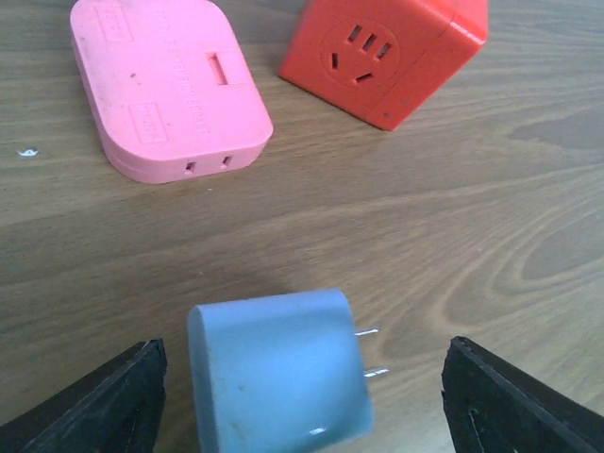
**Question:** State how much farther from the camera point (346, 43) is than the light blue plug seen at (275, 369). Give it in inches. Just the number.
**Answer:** 1.9

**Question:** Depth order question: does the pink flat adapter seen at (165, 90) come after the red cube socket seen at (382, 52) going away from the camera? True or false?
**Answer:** false

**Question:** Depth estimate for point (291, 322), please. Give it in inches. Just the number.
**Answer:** 3.9

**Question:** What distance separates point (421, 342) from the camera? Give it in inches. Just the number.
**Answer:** 5.7

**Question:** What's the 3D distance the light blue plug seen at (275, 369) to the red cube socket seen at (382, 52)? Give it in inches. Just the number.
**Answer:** 4.7

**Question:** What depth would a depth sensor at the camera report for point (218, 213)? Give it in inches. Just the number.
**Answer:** 5.1

